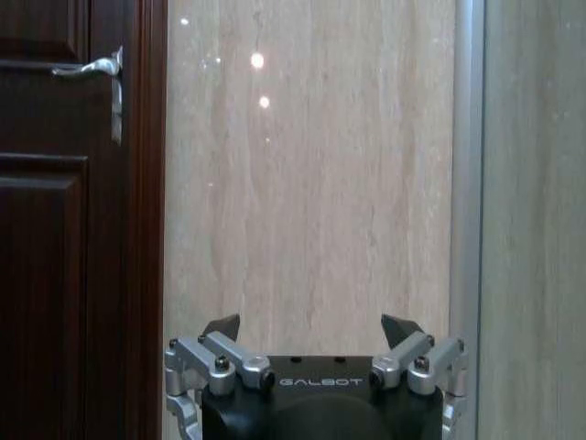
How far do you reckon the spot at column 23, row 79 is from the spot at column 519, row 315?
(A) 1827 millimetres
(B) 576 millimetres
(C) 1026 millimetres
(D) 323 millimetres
(C) 1026 millimetres

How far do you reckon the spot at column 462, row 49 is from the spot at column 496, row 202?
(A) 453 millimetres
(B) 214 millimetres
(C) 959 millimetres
(B) 214 millimetres

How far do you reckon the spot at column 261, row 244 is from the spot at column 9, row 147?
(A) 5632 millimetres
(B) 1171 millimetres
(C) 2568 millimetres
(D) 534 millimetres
(D) 534 millimetres

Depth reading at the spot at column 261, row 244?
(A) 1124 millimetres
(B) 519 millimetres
(B) 519 millimetres

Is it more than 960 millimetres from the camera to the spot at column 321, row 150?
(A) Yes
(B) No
(B) No

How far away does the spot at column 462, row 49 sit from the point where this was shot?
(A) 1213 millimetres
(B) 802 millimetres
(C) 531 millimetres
(C) 531 millimetres

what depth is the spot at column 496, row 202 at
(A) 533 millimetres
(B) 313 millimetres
(A) 533 millimetres

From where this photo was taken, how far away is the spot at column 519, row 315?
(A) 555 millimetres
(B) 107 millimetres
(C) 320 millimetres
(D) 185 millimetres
(A) 555 millimetres

